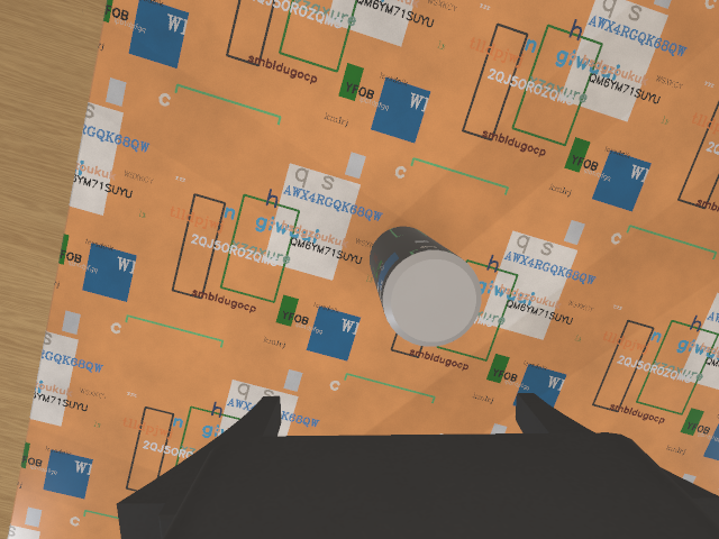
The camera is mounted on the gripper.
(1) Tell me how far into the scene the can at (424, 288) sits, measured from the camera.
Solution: 24.3 centimeters
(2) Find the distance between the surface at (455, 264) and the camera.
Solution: 24.1 centimeters
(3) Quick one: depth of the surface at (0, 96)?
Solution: 119.4 centimeters
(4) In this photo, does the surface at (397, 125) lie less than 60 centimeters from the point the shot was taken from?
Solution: Yes
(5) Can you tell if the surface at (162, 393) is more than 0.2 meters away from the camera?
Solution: Yes
